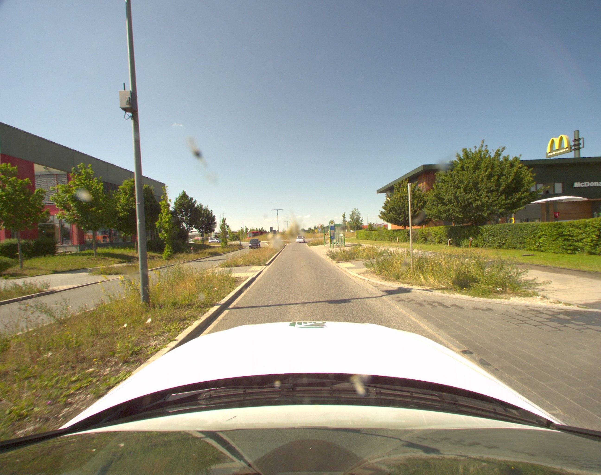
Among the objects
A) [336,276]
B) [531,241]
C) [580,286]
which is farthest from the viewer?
[531,241]

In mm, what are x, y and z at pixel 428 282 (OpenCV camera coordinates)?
(3496, 1303, 6364)

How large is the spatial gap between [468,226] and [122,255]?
100ft

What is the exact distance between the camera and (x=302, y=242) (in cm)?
4778

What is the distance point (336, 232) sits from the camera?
2869 cm

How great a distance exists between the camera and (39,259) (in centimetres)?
1803

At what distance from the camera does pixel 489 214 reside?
1312 cm

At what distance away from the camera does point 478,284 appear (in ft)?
18.5

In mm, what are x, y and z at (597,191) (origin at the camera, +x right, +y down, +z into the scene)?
(39665, -5925, 30434)

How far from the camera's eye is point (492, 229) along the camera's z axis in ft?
42.4

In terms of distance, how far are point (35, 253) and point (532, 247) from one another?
3562cm

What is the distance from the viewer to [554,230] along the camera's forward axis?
32.7 feet

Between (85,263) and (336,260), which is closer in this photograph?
(336,260)

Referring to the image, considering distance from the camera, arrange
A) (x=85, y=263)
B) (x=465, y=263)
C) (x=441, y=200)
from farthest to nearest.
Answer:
(x=85, y=263) → (x=441, y=200) → (x=465, y=263)

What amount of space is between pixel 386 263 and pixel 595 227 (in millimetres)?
8234

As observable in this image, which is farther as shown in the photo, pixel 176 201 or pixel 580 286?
pixel 176 201

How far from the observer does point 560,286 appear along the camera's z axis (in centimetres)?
514

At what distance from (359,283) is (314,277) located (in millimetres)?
1845

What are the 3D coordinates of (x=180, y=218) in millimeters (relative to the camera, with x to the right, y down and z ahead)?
(-19755, -2724, 35796)

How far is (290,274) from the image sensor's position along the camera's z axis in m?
9.28

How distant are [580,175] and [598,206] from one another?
4.59 metres

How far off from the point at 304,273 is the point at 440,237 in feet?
45.3

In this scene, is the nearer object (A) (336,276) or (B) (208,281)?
(B) (208,281)
